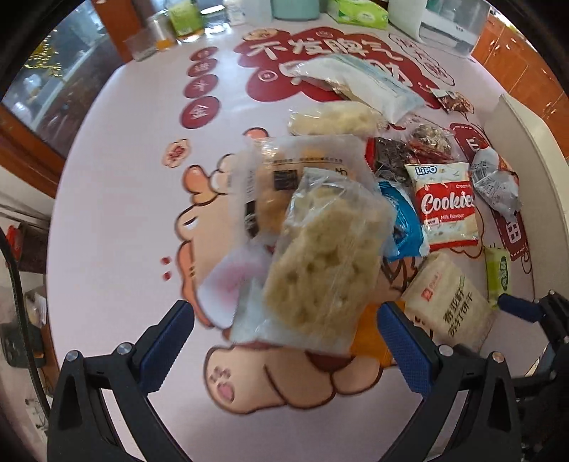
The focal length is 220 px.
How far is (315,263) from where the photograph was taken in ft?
0.371

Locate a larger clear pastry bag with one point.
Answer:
(285, 178)

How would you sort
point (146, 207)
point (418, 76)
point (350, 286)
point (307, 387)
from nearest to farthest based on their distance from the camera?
point (350, 286) → point (307, 387) → point (146, 207) → point (418, 76)

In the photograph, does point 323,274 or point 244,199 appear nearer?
point 323,274

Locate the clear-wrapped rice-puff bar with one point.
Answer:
[320,263]

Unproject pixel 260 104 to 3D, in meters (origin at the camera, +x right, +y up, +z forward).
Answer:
(-0.026, 0.159, 0.217)

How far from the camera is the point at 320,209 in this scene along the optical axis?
11.1 centimetres

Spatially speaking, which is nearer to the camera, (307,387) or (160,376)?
(160,376)

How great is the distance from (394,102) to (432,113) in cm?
11.2

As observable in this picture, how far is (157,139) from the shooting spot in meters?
0.215

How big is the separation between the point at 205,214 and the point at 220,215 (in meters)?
0.014

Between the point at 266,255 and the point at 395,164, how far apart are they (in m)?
0.142

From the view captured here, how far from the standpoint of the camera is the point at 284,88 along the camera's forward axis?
8.82 inches

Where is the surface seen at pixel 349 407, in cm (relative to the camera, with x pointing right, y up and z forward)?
(5.6, -14.0, 13.7)

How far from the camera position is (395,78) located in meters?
0.230

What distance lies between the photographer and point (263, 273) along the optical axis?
17.0 centimetres

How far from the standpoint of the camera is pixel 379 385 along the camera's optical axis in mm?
141

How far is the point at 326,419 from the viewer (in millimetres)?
136
